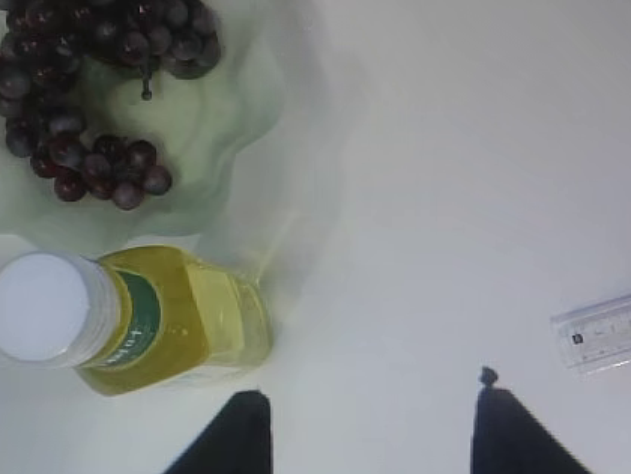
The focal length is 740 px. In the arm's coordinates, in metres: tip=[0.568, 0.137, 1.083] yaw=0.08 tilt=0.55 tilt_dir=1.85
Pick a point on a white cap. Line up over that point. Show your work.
White cap: pixel (50, 303)
Spot straight below the gripper: (429, 393)
Error right in the picture ≈ -0.122 m
Error up in the picture ≈ 0.034 m
Picture right, in the arm's axes = (cos(yaw), sin(yaw)) = (cos(0.08), sin(0.08)) = (0.997, 0.080)
Picture up, in the arm's axes = (-sin(yaw), cos(yaw)) = (-0.080, 0.997)
Move = error right · picture right + error up · picture up = -0.122 · (0.997, 0.080) + 0.034 · (-0.080, 0.997) = (-0.124, 0.024) m
New position = tip + move = (0.568, 0.137) + (-0.124, 0.024) = (0.444, 0.161) m
Distance to move = √((-0.124)² + 0.024²) = 0.126 m
Lined up before moving (within 0.02 m)? 0.126 ≥ 0.02, so no
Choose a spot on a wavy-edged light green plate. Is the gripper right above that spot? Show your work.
Wavy-edged light green plate: pixel (203, 119)
Spot straight below the gripper: (429, 393)
Error right in the picture ≈ -0.142 m
Error up in the picture ≈ 0.170 m
Picture right, in the arm's axes = (cos(yaw), sin(yaw)) = (cos(0.08), sin(0.08)) = (0.997, 0.080)
Picture up, in the arm's axes = (-sin(yaw), cos(yaw)) = (-0.080, 0.997)
Move = error right · picture right + error up · picture up = -0.142 · (0.997, 0.080) + 0.170 · (-0.080, 0.997) = (-0.155, 0.158) m
New position = tip + move = (0.568, 0.137) + (-0.155, 0.158) = (0.413, 0.295) m
Distance to move = √((-0.155)² + 0.158²) = 0.221 m
Lined up (within 0.02 m)? 0.221 ≥ 0.02, so no
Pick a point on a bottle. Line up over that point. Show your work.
Bottle: pixel (137, 318)
Spot straight below the gripper: (429, 393)
Error right in the picture ≈ -0.107 m
Error up in the picture ≈ 0.032 m
Picture right, in the arm's axes = (cos(yaw), sin(yaw)) = (cos(0.08), sin(0.08)) = (0.997, 0.080)
Picture up, in the arm's axes = (-sin(yaw), cos(yaw)) = (-0.080, 0.997)
Move = error right · picture right + error up · picture up = -0.107 · (0.997, 0.080) + 0.032 · (-0.080, 0.997) = (-0.109, 0.023) m
New position = tip + move = (0.568, 0.137) + (-0.109, 0.023) = (0.459, 0.160) m
Distance to move = √((-0.109)² + 0.023²) = 0.111 m
Lined up before moving (within 0.02 m)? 0.111 ≥ 0.02, so no
